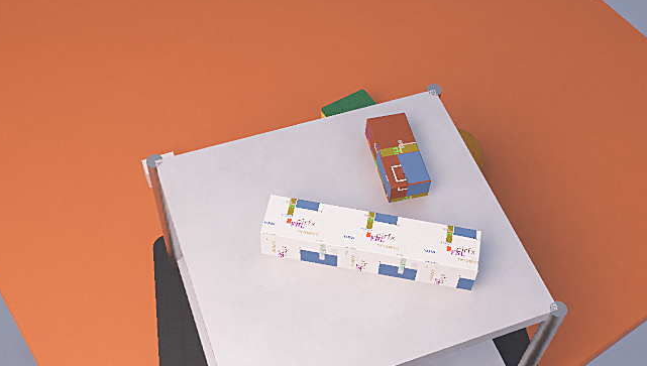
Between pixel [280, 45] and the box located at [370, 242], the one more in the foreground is the box located at [370, 242].
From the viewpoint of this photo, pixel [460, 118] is 1.185m away.
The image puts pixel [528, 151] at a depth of 1.155m.
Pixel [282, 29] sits 1.273m from the camera.
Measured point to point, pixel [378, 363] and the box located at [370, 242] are 0.108m apart.
